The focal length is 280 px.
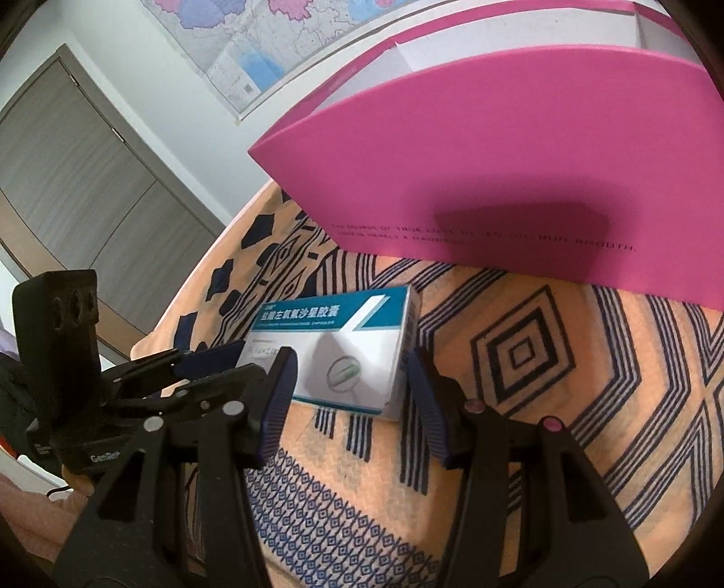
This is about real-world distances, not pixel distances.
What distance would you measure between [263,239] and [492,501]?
1.063 ft

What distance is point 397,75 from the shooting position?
23.5 centimetres

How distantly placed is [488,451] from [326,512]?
9.0 centimetres

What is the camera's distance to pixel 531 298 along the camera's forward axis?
112mm

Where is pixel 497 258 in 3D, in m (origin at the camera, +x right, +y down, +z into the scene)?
(0.072, -0.013, 0.123)

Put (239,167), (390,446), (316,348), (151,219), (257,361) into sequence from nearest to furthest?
(390,446), (316,348), (257,361), (239,167), (151,219)

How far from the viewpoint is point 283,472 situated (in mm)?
124

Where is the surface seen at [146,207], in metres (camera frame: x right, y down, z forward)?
(-0.948, -0.357, 1.001)

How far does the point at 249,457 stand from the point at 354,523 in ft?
0.23

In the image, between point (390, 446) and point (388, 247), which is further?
point (388, 247)

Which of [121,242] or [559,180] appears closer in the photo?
[559,180]

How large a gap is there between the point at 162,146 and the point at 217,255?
1.09 m

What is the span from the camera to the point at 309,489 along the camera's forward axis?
0.11 metres

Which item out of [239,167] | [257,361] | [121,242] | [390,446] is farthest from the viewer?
[121,242]

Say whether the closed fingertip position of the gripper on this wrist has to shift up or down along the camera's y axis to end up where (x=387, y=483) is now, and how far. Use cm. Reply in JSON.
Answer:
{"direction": "down", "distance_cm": 4.9}

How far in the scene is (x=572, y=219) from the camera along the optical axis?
7.6 centimetres

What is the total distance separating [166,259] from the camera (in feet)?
3.62

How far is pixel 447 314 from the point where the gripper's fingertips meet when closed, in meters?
0.05

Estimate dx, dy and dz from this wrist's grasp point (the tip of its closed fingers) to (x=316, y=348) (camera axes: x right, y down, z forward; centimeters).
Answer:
(-1.9, -0.3, 1.6)

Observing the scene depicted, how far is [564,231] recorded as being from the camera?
3.27 inches

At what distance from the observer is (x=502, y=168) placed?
7.8cm

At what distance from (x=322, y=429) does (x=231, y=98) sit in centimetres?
70.0

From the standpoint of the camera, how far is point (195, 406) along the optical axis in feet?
0.38

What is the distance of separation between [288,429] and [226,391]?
42 millimetres

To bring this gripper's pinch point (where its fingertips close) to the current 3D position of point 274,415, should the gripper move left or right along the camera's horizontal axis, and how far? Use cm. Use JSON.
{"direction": "left", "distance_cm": 2.6}

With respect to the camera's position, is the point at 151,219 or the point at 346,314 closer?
the point at 346,314

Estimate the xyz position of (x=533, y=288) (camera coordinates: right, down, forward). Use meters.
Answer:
(0.088, 0.002, 0.113)
